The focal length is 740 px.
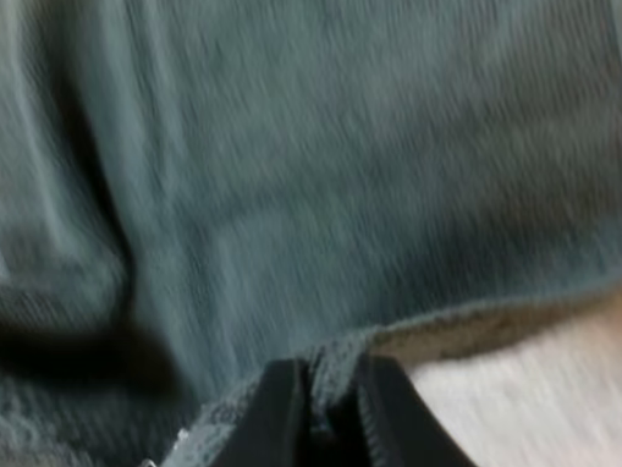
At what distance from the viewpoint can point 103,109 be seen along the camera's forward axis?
7.20 inches

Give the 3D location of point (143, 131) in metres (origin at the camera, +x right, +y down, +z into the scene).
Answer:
(-0.040, -0.024, 0.178)

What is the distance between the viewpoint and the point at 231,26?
15.7cm

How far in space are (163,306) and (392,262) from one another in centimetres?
6.6

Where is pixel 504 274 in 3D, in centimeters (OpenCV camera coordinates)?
(3.7, 0.8, 14.2)

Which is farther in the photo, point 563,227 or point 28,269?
point 28,269

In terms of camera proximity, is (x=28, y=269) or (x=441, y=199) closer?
(x=441, y=199)

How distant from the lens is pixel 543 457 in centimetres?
21.3

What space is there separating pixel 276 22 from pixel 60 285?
0.298 feet

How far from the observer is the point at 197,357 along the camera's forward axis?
0.612 feet

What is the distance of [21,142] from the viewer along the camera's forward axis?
19.8cm

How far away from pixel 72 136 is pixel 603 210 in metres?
0.13

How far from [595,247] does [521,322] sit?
0.066ft

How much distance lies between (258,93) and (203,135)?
18 mm

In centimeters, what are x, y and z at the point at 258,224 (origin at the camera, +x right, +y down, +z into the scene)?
(-1.2, -0.2, 16.7)

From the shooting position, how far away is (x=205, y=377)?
186 millimetres

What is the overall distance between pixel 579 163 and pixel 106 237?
4.57 inches

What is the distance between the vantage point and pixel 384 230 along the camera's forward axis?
153mm

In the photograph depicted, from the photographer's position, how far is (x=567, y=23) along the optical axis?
0.12 metres

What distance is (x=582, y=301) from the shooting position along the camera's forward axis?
0.14 meters
